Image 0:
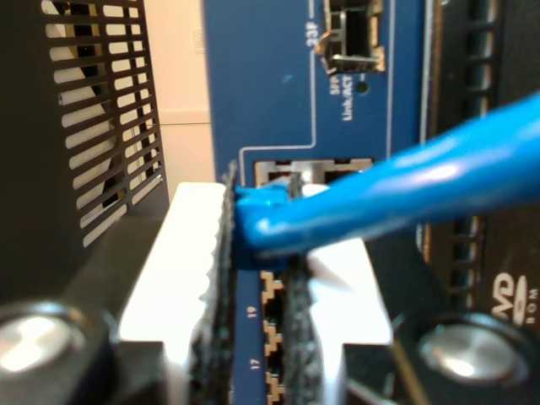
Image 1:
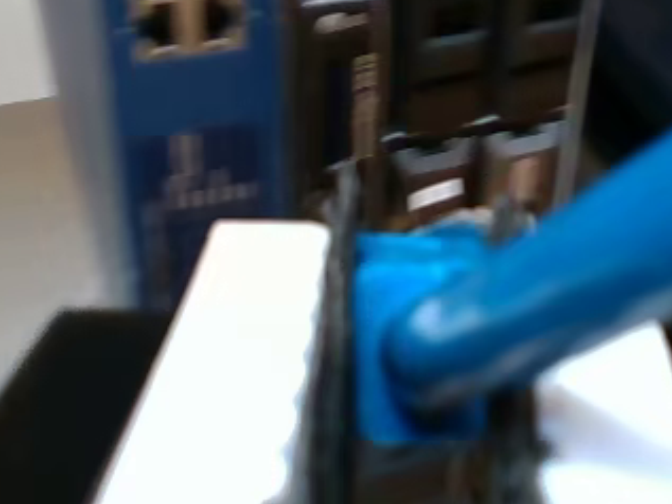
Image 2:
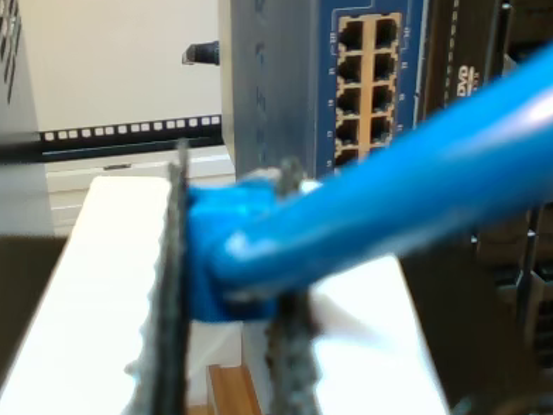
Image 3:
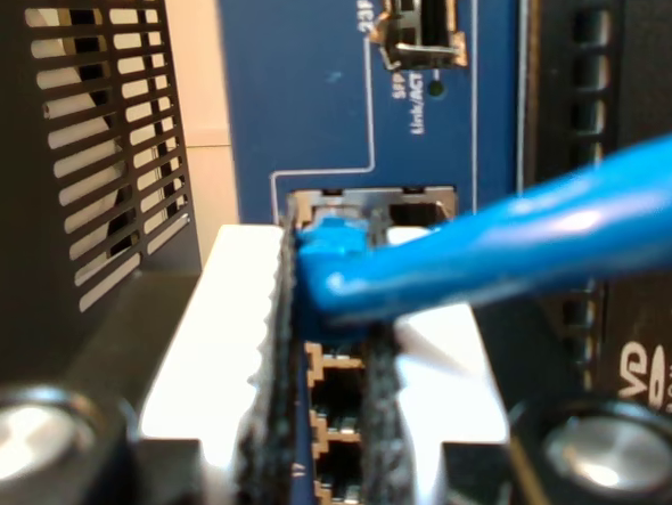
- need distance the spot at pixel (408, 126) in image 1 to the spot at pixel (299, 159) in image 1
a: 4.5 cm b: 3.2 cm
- b
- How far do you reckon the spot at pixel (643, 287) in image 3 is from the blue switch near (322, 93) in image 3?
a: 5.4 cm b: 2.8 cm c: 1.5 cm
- a
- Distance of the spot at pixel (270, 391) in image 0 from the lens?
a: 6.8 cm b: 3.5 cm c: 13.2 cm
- c
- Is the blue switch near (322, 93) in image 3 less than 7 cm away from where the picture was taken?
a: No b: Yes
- a
